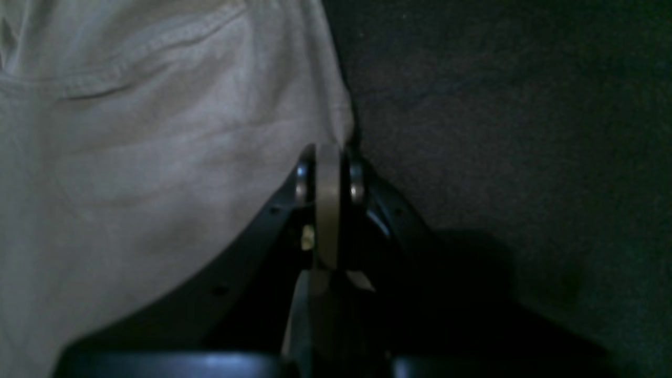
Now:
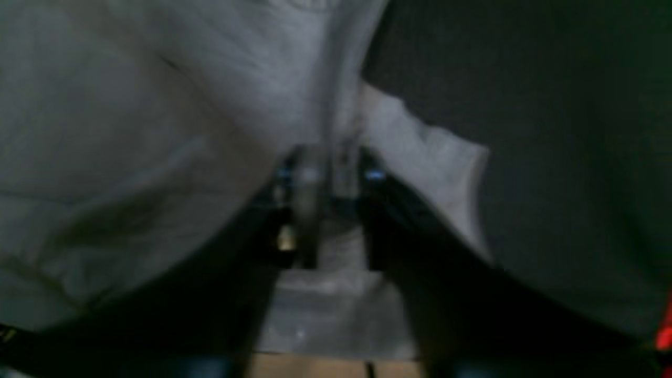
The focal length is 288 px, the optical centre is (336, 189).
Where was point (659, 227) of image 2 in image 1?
out of view
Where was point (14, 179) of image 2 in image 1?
out of view
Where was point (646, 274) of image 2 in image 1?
out of view
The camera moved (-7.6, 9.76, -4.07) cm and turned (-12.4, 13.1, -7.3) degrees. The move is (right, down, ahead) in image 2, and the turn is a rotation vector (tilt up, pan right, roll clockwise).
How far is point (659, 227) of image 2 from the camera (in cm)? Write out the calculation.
Same point in image 1: out of view, so can't triangulate
Depth ≈ 18.3 cm
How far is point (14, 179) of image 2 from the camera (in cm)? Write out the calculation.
Same point in image 1: out of view, so can't triangulate
Depth ≈ 14.5 cm
